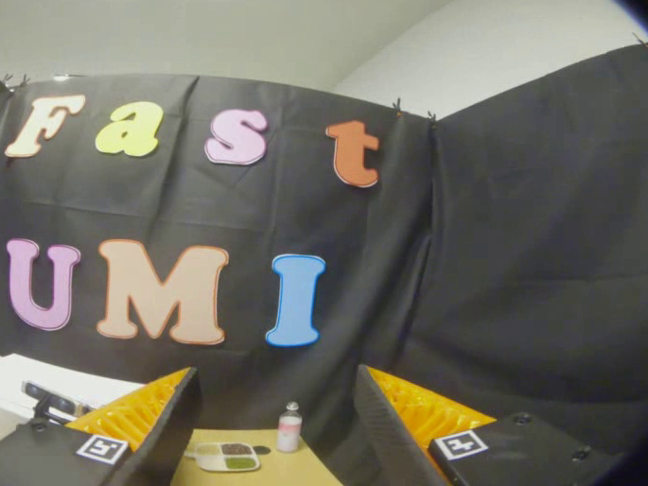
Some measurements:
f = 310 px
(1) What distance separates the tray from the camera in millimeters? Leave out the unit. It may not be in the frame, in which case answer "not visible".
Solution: 556
